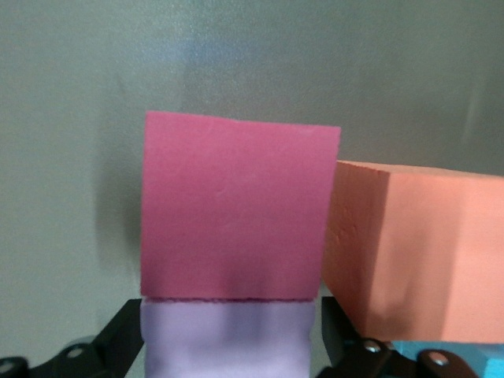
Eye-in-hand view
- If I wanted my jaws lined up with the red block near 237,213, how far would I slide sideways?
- 0.5 cm right
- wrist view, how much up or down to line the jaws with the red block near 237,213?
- 6.0 cm up
